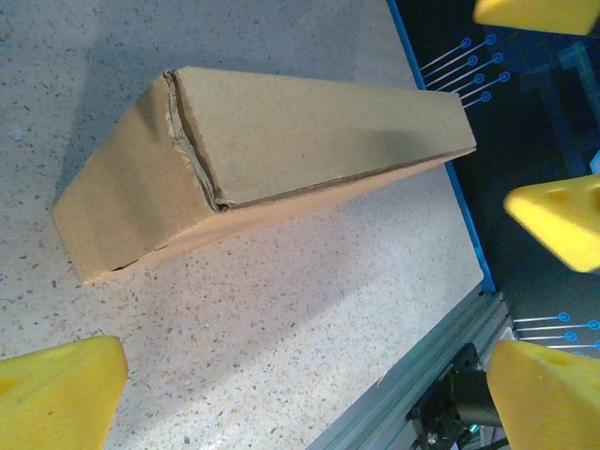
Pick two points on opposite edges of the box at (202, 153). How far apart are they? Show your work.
Actual span ≈ 20.9 cm
Endpoints: (58, 201), (398, 89)
Span in the image = √((398 - 58)² + (201 - 89)²) = 358 px
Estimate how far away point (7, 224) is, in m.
0.20
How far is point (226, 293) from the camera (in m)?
0.29
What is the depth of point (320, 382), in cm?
33.4
